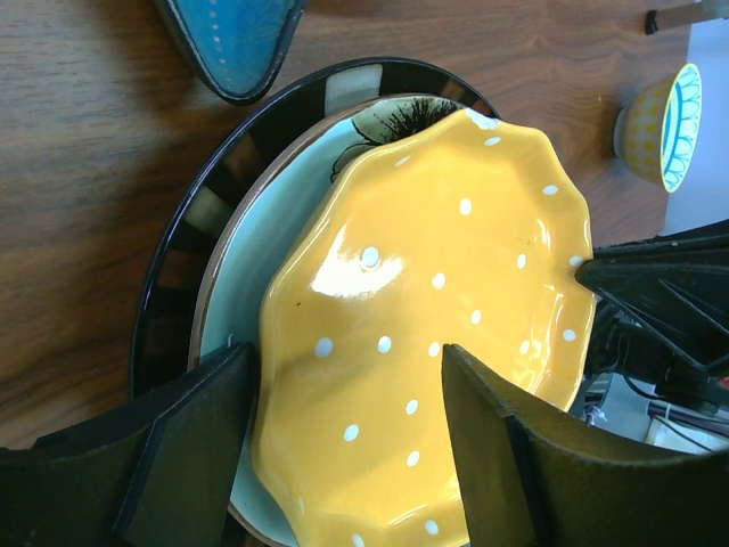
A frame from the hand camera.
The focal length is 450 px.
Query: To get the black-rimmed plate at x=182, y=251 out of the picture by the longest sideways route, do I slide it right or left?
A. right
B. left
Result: A.
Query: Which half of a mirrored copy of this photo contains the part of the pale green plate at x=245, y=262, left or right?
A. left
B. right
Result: B.
